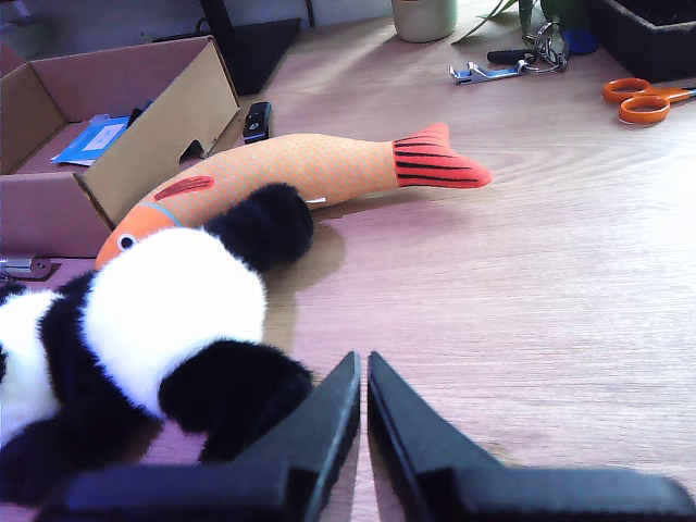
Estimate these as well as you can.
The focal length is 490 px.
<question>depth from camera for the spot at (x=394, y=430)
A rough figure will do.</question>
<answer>~4 inches</answer>
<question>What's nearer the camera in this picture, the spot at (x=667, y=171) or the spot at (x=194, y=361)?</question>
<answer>The spot at (x=194, y=361)</answer>
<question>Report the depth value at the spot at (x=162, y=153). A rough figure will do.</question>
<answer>~14 inches</answer>
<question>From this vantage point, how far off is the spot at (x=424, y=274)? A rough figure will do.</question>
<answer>~11 inches</answer>
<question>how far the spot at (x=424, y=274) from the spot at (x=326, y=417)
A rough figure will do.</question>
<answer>~8 inches</answer>
